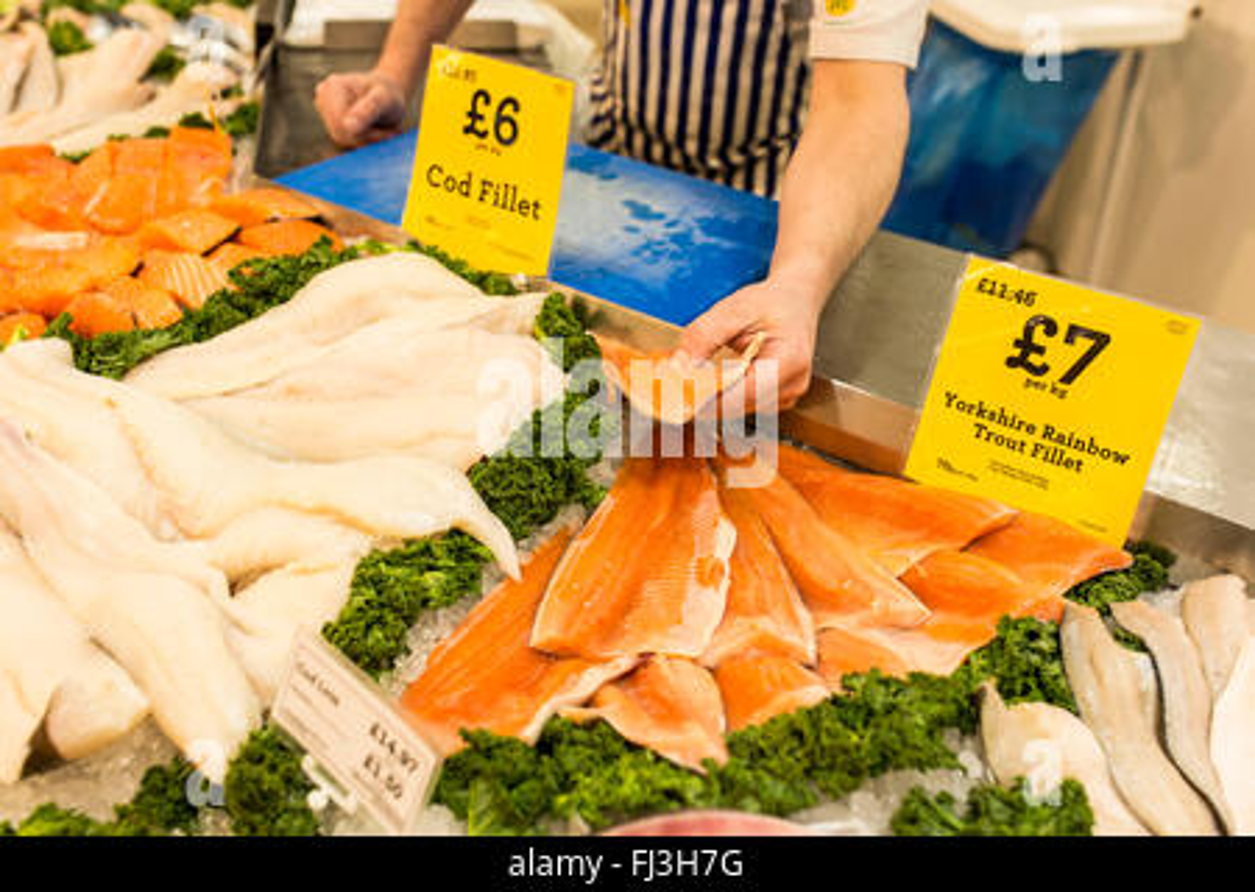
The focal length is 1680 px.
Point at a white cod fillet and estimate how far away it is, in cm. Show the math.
Location: (299, 486)
Opposite edges: (132, 441), (508, 533)
Size in pixels = sqrt((508 - 132)^2 + (533 - 441)^2) = 387 px
Actual size: about 32.8 cm
Distance = focal length * actual size / size in pixels = 1680 * 32.8 / 387 = 142.4 cm
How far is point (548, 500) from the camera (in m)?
1.48
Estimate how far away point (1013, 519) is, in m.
1.47
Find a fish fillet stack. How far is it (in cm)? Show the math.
Location: (746, 603)
Opposite edges: (411, 687), (1119, 553)
Size in pixels = sqrt((1119 - 411)^2 + (687 - 553)^2) = 721 px
Actual size: about 60.4 cm
Distance = focal length * actual size / size in pixels = 1680 * 60.4 / 721 = 140.7 cm
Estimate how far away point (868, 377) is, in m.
1.58
